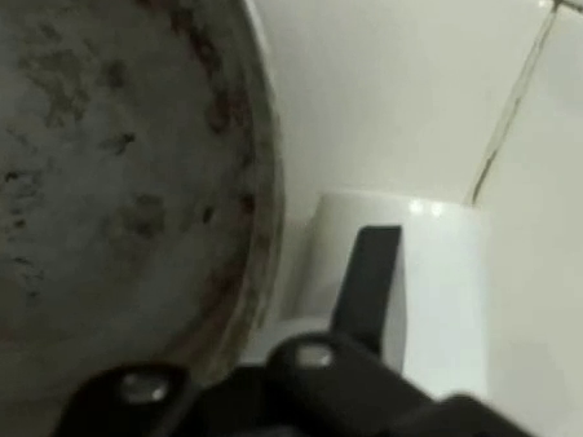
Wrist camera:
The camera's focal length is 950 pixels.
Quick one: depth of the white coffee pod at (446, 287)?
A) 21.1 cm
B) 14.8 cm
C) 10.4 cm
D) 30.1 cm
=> A
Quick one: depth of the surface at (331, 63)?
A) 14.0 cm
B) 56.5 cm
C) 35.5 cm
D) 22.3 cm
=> D
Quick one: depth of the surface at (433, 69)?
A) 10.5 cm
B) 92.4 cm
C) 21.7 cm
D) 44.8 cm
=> C
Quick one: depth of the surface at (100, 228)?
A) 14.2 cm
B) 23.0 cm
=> B
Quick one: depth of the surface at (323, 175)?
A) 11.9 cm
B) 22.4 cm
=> B
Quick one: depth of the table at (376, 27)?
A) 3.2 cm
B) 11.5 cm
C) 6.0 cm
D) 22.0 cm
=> D
